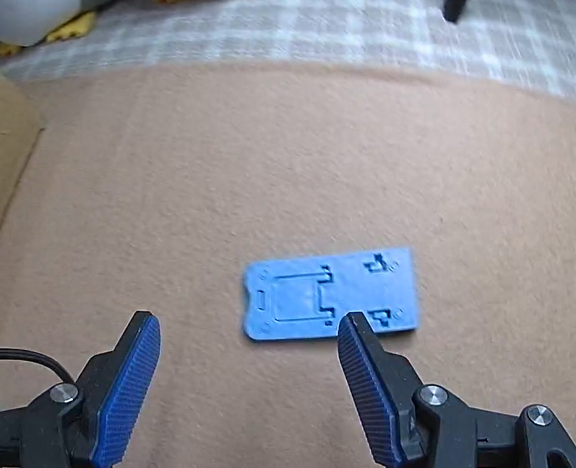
Q1. Which is nearer in depth, the peach-coloured felt mat at (308, 175) or the spot at (47, 28)? Return JSON.
A1. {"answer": "peach-coloured felt mat at (308, 175)"}

Q2. Report the depth value at the blue plate at (333, 293). (in cm) A rough figure will do. Return JSON.
A2. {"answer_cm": 17}

Q3. What distance separates the pale checked cloth at (370, 26) from the camera (cm)? A rough figure will do. Return JSON.
A3. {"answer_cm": 23}

Q4. What's the camera's distance to the spot at (208, 375) (cm)? A rough figure will do. Return JSON.
A4. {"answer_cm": 17}

Q5. What's the depth to the spot at (343, 396) (cm)? A rough figure will do. Return JSON.
A5. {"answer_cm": 16}

